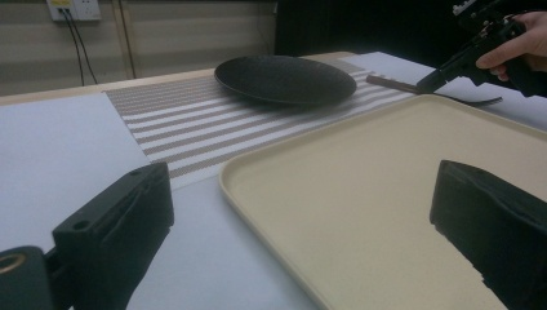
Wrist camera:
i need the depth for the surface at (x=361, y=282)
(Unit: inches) 6.5
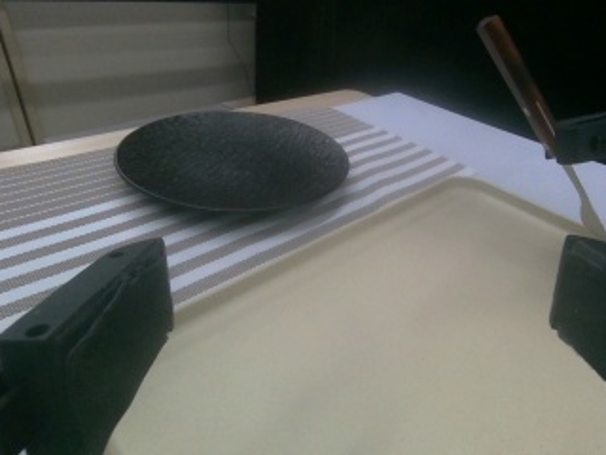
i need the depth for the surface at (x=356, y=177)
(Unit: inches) 16.1
